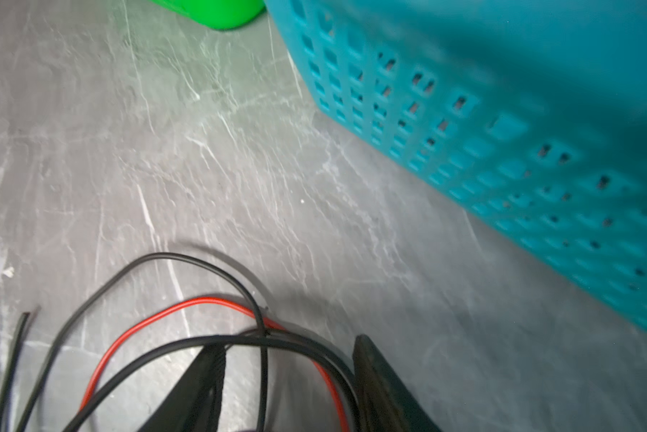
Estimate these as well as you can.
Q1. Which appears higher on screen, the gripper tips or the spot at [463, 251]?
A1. The spot at [463, 251]

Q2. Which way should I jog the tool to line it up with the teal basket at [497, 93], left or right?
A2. Right

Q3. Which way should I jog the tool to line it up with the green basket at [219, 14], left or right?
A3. Left

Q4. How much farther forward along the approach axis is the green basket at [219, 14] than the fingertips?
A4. 5.5in

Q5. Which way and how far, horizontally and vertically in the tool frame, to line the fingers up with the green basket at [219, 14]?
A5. 2.1in left, then 5.0in up

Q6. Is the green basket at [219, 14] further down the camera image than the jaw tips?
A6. No

